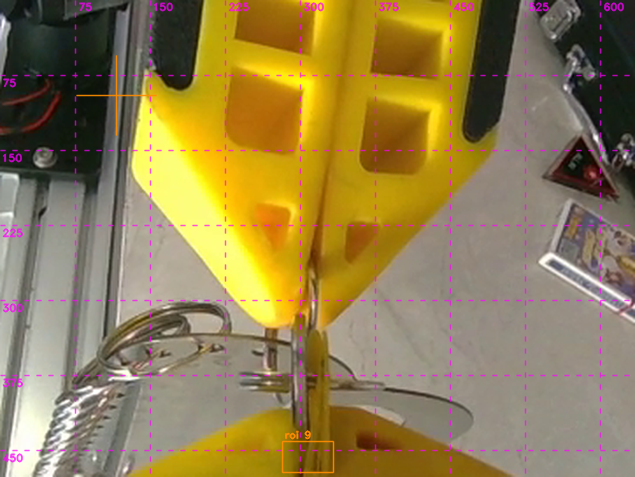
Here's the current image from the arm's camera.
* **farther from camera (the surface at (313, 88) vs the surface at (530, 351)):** the surface at (530, 351)
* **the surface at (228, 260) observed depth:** 9.8 centimeters
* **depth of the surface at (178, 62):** 8.5 centimeters
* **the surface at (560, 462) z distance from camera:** 45.7 centimeters
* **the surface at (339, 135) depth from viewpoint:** 9.3 centimeters
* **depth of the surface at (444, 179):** 9.7 centimeters
